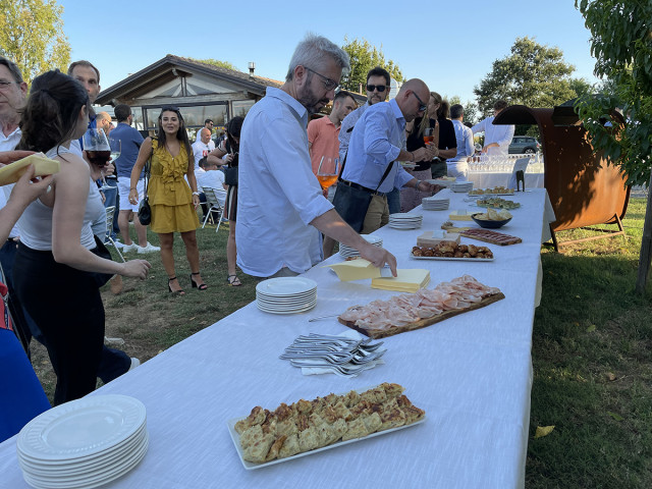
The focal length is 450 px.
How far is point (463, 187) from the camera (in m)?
5.375
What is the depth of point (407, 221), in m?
3.295
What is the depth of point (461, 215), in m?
3.639
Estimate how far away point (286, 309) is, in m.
1.722
